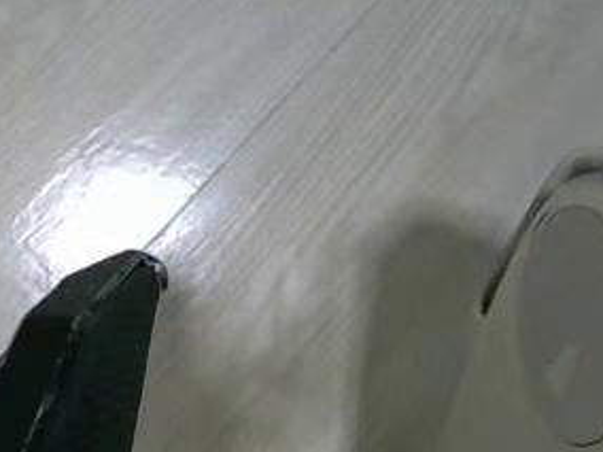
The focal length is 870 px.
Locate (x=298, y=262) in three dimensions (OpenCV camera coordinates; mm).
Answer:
(-2, 20, 489)

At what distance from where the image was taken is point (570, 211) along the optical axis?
0.783 feet

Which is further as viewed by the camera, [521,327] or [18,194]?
[18,194]

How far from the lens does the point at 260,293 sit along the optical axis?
1.592ft

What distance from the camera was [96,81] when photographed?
47.7 centimetres

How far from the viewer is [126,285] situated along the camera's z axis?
9.7cm

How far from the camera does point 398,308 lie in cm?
49.5

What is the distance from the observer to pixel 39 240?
0.47 metres

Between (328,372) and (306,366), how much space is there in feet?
0.04

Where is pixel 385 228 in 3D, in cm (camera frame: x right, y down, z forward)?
(4.9, 0.1, 49.7)

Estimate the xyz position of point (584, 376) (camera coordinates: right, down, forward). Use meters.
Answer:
(0.075, 0.040, 0.225)

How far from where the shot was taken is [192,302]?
0.48 m

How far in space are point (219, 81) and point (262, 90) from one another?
24mm

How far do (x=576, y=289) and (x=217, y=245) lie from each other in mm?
279

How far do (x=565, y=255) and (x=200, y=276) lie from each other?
275mm

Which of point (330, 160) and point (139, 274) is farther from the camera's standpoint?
point (330, 160)

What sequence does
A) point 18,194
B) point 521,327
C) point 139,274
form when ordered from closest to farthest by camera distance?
point 139,274
point 521,327
point 18,194

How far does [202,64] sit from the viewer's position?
48.7cm

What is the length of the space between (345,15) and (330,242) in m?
0.13

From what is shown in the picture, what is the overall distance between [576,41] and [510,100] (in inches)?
2.38

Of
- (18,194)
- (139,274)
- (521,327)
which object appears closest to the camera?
(139,274)

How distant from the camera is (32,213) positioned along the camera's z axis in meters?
0.47
